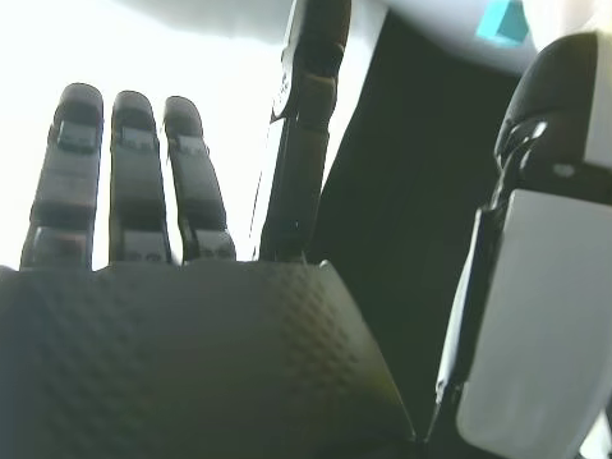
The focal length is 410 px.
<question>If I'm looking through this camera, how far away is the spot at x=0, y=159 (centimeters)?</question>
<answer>Approx. 27.1 cm</answer>
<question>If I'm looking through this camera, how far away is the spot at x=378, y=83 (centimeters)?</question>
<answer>Approx. 62.9 cm</answer>
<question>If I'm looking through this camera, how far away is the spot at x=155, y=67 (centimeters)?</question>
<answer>Approx. 32.2 cm</answer>
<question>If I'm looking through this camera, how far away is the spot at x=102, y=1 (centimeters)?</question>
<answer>Approx. 28.3 cm</answer>
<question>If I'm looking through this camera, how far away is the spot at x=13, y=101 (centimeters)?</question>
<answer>Approx. 26.6 cm</answer>
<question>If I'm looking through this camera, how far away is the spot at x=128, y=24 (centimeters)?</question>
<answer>Approx. 29.9 cm</answer>
